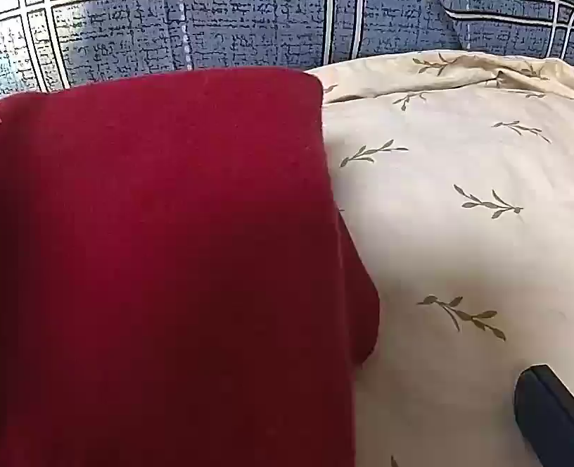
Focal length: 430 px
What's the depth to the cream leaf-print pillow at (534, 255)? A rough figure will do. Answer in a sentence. The camera depth at the cream leaf-print pillow at (534, 255) is 5 inches.
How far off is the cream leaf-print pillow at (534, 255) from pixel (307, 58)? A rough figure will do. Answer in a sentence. The estimated distance from the cream leaf-print pillow at (534, 255) to pixel (307, 58) is 5 inches.
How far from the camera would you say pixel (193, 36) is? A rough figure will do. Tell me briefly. Pixel (193, 36) has a depth from the camera of 7 inches.
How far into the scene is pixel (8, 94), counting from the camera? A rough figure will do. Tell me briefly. By my estimate, pixel (8, 94) is 7 inches from the camera.
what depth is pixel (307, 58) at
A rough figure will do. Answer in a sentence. Relative to the camera, pixel (307, 58) sits at a depth of 8 inches.
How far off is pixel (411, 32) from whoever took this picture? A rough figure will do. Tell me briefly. The distance between the lens and pixel (411, 32) is 7 inches.
